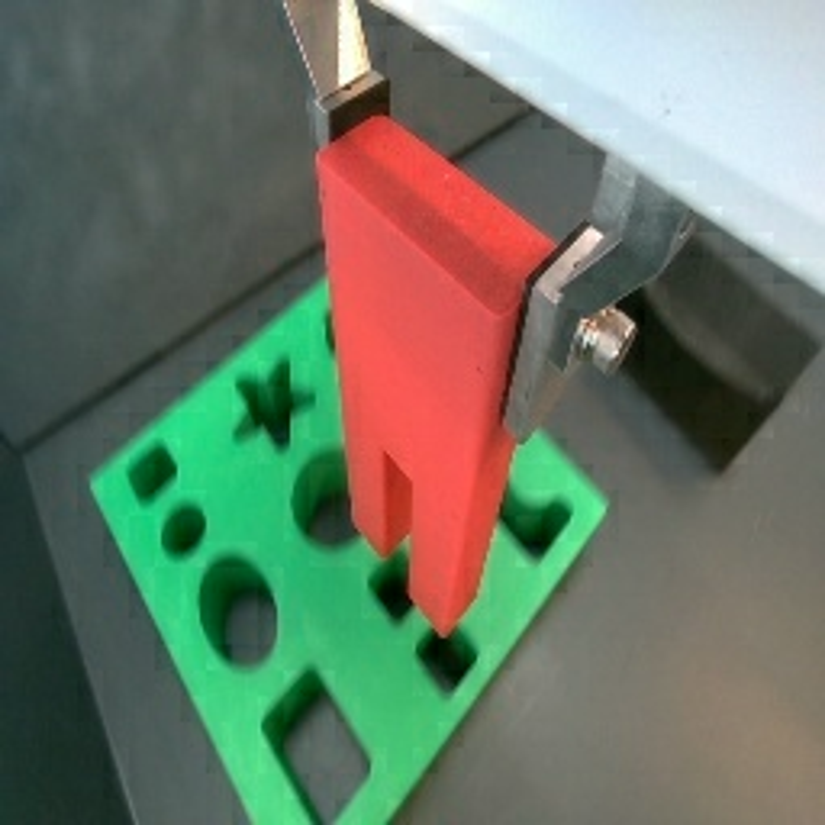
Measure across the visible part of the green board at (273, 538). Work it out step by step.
True span ~ 24.2 cm
Edges: (136, 440), (481, 688)
Span in pixels = sqrt((481 - 136)**2 + (688 - 440)**2) = 425 px
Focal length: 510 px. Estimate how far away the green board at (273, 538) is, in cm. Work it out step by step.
Distance = focal length * true span / span in pixels = 510 * 24.2 / 425 = 29.0 cm
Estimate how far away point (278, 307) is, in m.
0.43
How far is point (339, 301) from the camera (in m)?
0.16
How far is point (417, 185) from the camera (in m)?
0.13
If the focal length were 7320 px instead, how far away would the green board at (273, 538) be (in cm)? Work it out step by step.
Distance = focal length * true span / span in pixels = 7320 * 24.2 / 425 = 416.8 cm
